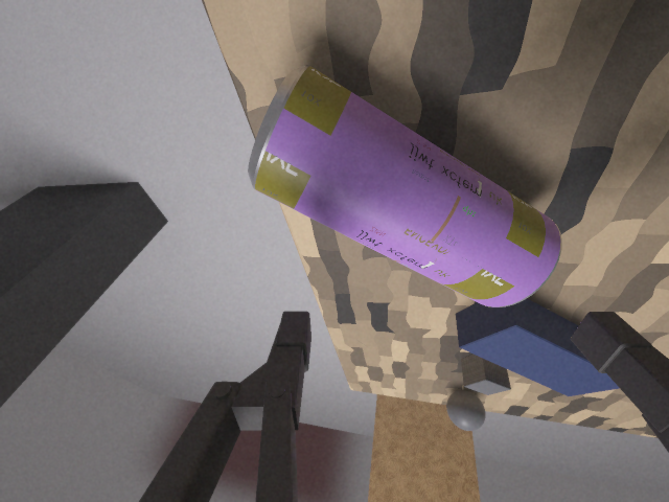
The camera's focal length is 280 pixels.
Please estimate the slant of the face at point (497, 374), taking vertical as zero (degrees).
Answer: approx. 0 degrees
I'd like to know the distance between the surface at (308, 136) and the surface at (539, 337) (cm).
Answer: approx. 19.2 cm
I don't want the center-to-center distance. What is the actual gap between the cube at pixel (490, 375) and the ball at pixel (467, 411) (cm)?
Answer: approx. 5.9 cm
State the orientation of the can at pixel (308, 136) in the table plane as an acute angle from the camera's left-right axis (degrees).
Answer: approx. 26 degrees
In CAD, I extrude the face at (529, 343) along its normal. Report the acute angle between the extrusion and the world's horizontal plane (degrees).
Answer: approx. 90 degrees
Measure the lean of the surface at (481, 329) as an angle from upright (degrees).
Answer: approx. 0 degrees
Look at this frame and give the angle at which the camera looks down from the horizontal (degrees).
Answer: approx. 41 degrees
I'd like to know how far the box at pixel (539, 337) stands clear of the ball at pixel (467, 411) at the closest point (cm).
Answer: approx. 10.7 cm
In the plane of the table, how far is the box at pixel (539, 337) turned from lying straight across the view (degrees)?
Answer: approx. 26 degrees
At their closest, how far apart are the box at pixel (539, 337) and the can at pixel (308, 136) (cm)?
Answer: approx. 4.7 cm
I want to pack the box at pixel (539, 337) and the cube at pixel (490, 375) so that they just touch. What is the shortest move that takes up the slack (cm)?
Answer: approx. 3.0 cm
